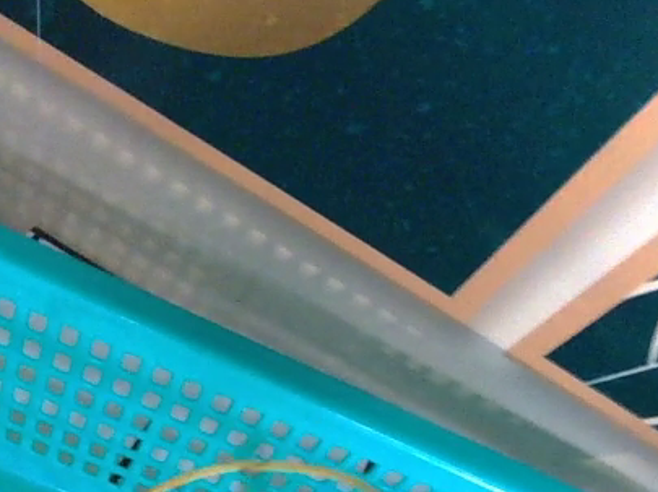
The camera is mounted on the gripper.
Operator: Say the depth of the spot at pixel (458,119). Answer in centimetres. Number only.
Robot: 19.3
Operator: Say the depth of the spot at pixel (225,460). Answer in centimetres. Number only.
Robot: 22.5
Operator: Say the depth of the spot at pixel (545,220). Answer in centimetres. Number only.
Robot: 20.3
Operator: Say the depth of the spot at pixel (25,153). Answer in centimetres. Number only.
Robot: 28.1
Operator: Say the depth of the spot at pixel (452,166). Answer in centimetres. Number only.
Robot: 20.4
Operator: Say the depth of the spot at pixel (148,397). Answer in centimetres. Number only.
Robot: 21.5
